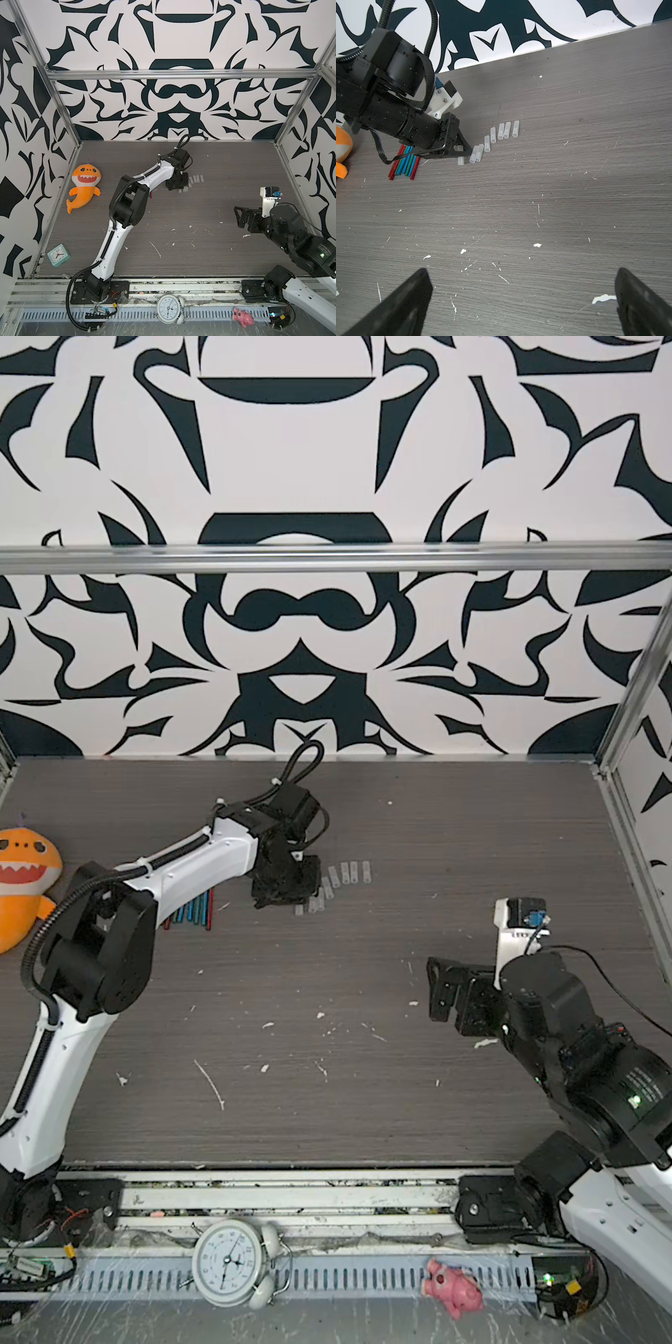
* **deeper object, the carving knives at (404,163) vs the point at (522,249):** carving knives at (404,163)
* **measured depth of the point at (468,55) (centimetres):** 64
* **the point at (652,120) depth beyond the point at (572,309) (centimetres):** 7
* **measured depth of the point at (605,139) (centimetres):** 33
